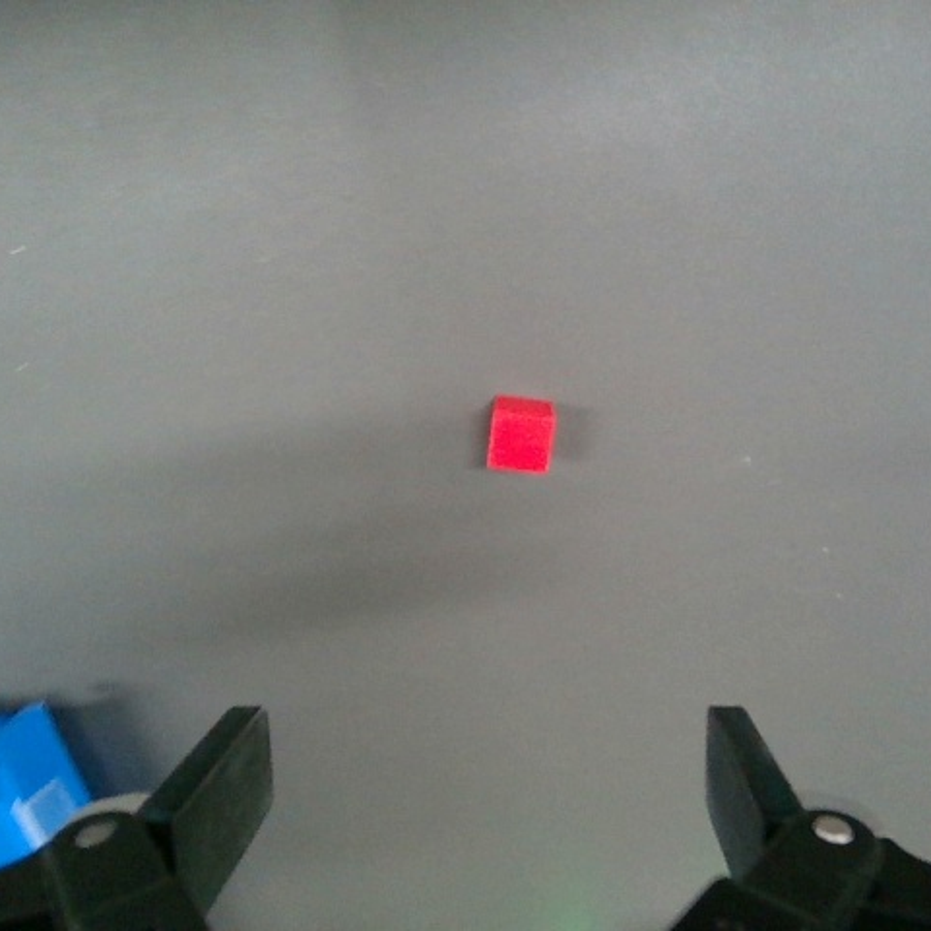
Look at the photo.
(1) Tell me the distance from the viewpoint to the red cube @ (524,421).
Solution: About 17.3 inches from the camera.
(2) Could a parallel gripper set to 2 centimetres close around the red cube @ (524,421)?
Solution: nope
